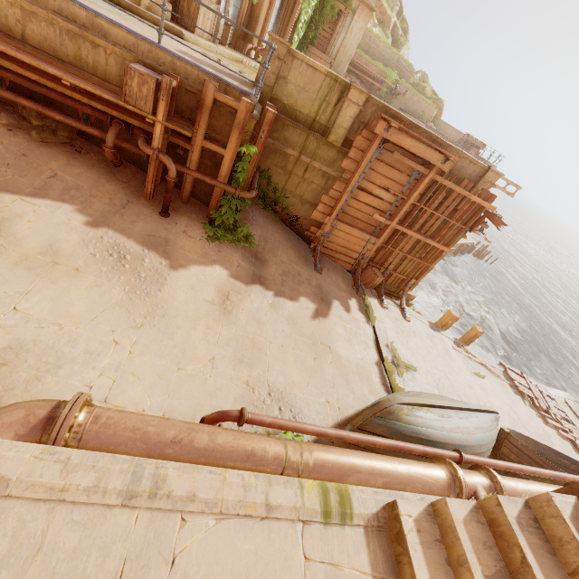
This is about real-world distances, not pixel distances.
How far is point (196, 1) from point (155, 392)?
7.02 m

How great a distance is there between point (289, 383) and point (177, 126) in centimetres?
579

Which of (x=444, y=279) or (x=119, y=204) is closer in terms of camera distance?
(x=119, y=204)

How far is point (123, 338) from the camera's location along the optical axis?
15.9 feet

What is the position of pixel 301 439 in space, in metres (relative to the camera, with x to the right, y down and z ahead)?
(0.21, 2.61, 5.04)

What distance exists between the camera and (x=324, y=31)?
1598cm

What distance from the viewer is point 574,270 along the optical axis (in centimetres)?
7588

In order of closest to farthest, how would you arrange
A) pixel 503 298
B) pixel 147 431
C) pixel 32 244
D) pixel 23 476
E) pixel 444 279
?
pixel 23 476 → pixel 147 431 → pixel 32 244 → pixel 444 279 → pixel 503 298

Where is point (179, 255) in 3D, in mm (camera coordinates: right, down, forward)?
(-2486, -767, 6547)

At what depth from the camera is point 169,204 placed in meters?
6.80

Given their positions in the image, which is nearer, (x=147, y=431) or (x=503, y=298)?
(x=147, y=431)

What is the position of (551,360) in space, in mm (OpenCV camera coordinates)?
(21698, 5884, 23984)

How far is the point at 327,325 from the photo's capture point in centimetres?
790

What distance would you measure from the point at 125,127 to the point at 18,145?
2029 millimetres

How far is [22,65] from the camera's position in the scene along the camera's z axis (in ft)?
18.4

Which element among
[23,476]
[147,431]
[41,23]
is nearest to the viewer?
[23,476]

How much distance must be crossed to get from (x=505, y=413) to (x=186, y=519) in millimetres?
12869

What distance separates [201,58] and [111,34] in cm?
221

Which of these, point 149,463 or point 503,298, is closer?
point 149,463

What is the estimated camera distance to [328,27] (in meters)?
16.1

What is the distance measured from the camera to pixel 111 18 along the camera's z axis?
230 inches

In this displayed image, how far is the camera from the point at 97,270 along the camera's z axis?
5.30 m

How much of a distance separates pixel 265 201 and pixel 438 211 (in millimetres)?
5943
